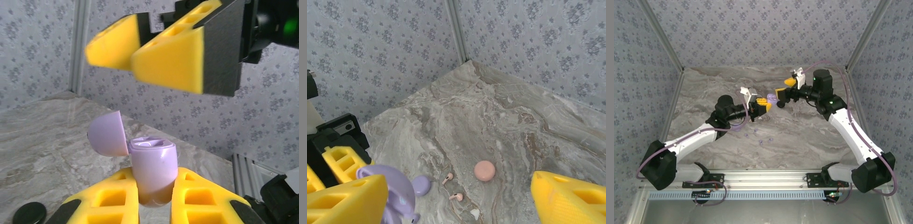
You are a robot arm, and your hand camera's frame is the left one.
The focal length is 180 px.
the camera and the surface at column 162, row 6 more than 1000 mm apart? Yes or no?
No.

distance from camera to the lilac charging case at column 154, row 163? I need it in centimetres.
Depth: 7.2 cm.

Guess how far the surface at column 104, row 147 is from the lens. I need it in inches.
That's 3.0 in.

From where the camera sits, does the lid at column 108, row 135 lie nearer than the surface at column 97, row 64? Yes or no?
Yes.

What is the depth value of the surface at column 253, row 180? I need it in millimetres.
580 mm.

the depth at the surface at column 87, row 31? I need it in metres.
Looks like 0.725 m.

